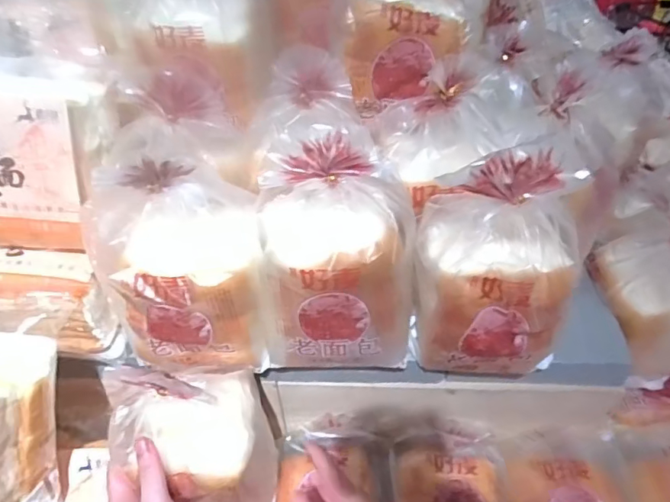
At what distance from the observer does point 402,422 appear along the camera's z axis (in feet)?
2.06

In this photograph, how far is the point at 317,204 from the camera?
0.43m

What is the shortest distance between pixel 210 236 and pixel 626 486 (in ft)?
1.79

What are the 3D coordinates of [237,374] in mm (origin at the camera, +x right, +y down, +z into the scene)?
(-94, 120, 484)

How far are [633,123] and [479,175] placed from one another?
325 millimetres

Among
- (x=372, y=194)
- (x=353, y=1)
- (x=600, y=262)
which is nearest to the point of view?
(x=372, y=194)

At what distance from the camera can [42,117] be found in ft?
1.52

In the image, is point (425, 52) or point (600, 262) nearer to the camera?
point (425, 52)

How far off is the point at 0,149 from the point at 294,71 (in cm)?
29.1

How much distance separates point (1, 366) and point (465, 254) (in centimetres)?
45.1

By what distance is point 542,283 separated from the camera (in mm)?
430

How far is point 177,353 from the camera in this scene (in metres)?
0.51

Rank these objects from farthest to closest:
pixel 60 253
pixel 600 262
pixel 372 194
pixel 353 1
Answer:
pixel 600 262 → pixel 60 253 → pixel 353 1 → pixel 372 194

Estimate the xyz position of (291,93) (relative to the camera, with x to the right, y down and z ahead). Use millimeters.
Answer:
(-45, -162, 514)

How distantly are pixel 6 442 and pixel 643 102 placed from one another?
76.2 centimetres

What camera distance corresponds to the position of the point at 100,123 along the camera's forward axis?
0.51 m

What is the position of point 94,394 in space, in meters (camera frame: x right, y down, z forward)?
(-0.300, 0.179, 0.623)

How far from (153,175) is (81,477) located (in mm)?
353

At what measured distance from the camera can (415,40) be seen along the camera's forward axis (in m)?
0.49

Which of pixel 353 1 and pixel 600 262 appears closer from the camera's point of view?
pixel 353 1

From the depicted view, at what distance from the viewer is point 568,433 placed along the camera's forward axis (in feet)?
2.06

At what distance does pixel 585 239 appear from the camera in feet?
1.72

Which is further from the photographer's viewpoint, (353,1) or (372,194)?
(353,1)
